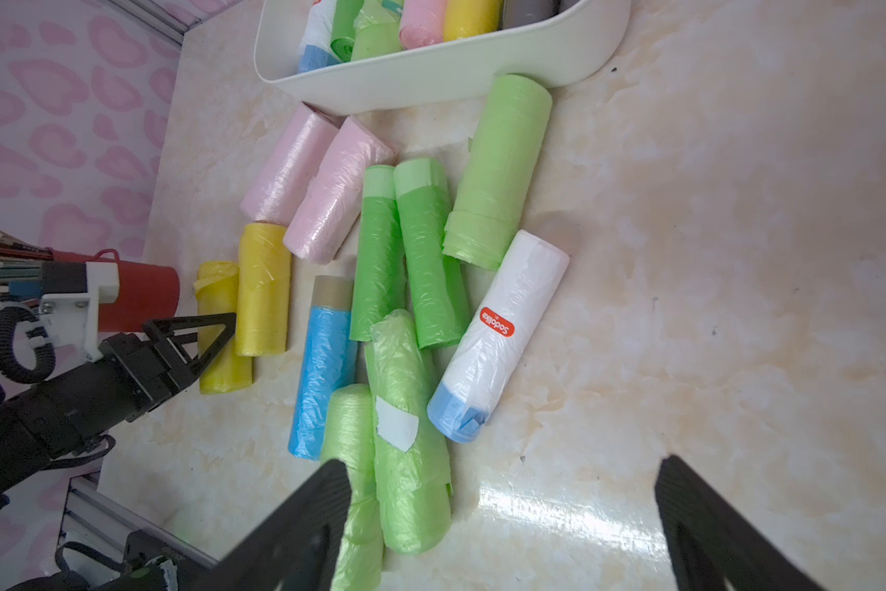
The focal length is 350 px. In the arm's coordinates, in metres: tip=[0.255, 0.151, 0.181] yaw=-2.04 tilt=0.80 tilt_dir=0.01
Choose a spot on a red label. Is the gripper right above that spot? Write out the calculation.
Red label: at (503, 317)
Going straight down, the gripper lands at: (601, 410)
Offset right in the image: about -0.054 m
Offset up in the image: about 0.059 m
Image right, in the arm's axes = (cos(yaw), sin(yaw)) = (cos(-2.04), sin(-2.04)) = (-0.452, -0.892)
Image up, in the arm's axes = (-sin(yaw), cos(yaw)) = (0.892, -0.452)
Move = offset right * image right + offset up * image up = -0.054 * (-0.452, -0.892) + 0.059 * (0.892, -0.452) = (0.077, 0.022) m
Target = tip + move = (0.255, 0.151) + (0.077, 0.022) = (0.332, 0.173) m
Length of the move = sqrt(0.077^2 + 0.022^2) = 0.080 m
Lined up (within 0.02 m)? 0.080 >= 0.02, so no
